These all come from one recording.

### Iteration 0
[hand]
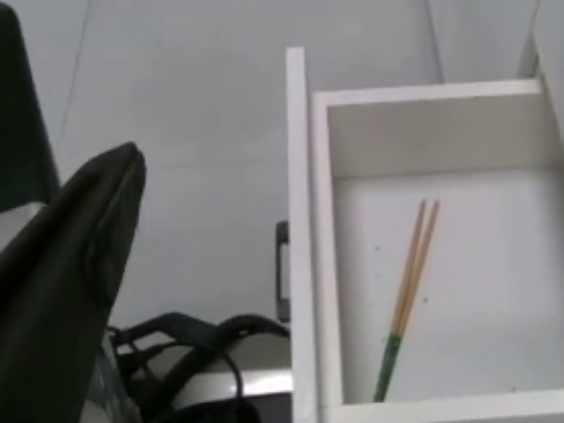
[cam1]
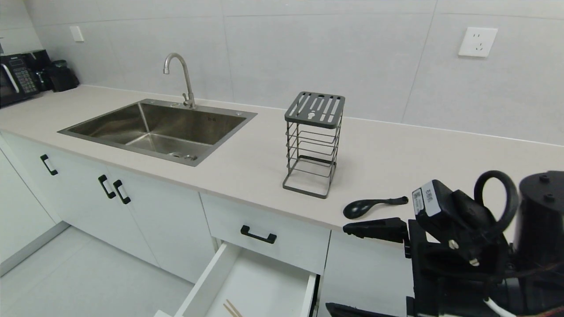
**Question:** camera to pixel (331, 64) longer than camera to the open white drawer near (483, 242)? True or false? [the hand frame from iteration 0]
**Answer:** true


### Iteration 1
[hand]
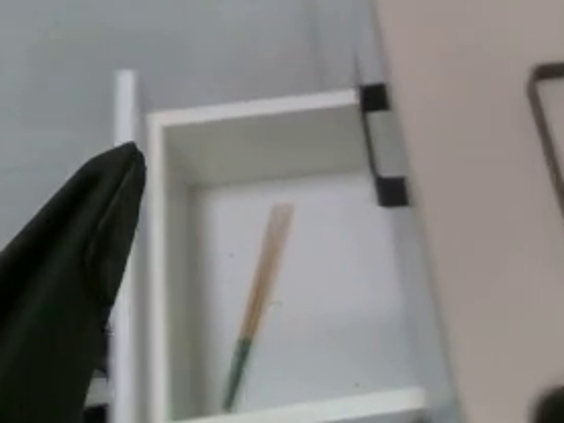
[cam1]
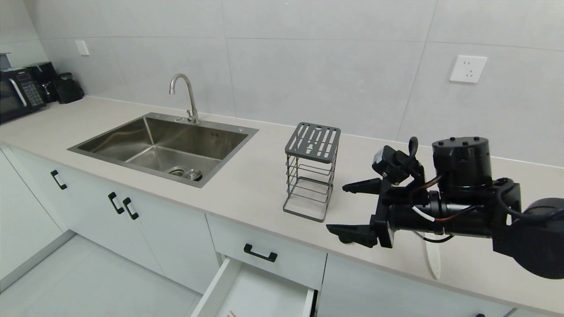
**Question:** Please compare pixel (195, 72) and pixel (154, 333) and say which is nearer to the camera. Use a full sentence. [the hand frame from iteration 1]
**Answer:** Of pixel (195, 72) and pixel (154, 333), the lower depth value goes to pixel (154, 333).

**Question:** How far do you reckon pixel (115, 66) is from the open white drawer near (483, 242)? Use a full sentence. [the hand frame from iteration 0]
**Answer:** Pixel (115, 66) and the open white drawer near (483, 242) are 90.5 cm apart.

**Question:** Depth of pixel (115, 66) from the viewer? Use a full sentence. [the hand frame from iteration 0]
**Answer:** The z-distance from the camera to pixel (115, 66) is 133.6 cm.

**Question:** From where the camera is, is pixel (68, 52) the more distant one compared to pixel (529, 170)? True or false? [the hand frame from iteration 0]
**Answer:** true

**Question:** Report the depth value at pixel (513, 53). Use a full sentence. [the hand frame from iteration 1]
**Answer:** Looking through the camera, pixel (513, 53) is about 34.3 cm away.

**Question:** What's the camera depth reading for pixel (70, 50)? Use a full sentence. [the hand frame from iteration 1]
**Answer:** In camera coordinates, pixel (70, 50) has a depth of 132.1 cm.

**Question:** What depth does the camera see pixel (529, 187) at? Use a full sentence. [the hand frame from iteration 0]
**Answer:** Pixel (529, 187) is at a depth of 69.7 cm.

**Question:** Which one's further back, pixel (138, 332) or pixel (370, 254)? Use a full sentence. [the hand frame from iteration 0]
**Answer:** Measured from the camera, the farther of pixel (138, 332) and pixel (370, 254) is pixel (138, 332).

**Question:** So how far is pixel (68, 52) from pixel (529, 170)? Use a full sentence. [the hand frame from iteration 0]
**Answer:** The estimated distance from pixel (529, 170) to pixel (68, 52) is 101.7 cm.

